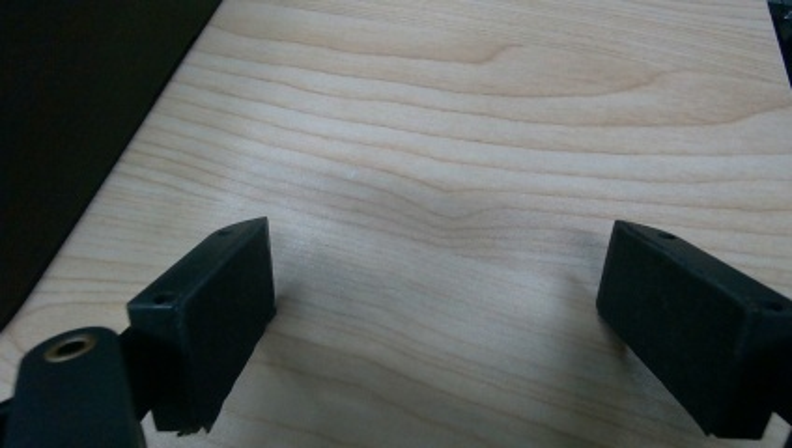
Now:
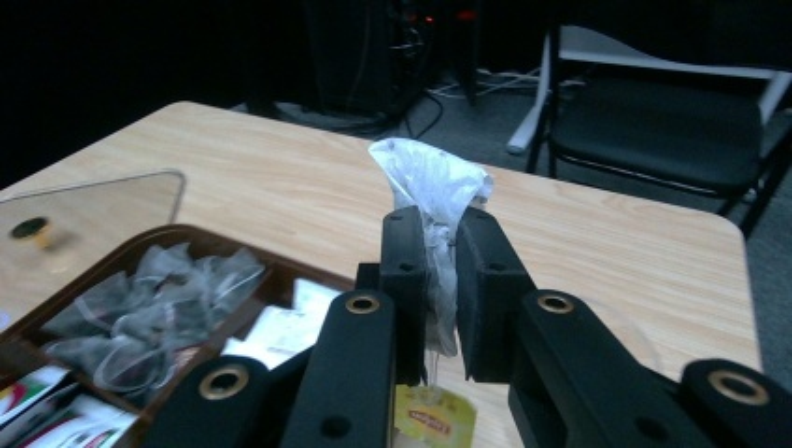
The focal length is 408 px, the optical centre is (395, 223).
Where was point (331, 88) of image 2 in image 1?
out of view
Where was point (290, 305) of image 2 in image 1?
out of view
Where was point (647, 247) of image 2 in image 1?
out of view
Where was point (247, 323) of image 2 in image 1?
out of view
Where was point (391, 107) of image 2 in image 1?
out of view
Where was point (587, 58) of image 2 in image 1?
out of view
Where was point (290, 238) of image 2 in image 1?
out of view
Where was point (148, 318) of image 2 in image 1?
out of view
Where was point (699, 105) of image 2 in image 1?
out of view
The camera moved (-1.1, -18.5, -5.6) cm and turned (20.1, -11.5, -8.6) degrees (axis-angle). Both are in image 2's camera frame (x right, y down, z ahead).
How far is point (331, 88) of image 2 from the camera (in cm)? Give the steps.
Match in image 1: out of view, so can't triangulate
Depth ≈ 163.4 cm
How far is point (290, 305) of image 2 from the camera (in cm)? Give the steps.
Match in image 1: out of view, so can't triangulate
Depth ≈ 31.0 cm
